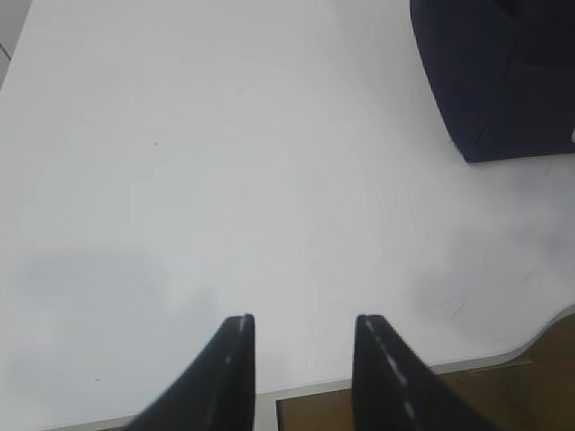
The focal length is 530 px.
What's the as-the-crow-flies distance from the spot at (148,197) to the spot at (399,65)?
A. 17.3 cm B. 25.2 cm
B
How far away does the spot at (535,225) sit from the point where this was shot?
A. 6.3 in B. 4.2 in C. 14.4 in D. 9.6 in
C
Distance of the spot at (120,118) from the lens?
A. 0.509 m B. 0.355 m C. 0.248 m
A
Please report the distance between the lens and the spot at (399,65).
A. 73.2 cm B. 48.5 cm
B
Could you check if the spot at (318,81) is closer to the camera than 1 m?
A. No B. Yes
B
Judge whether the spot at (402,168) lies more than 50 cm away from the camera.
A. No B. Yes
A
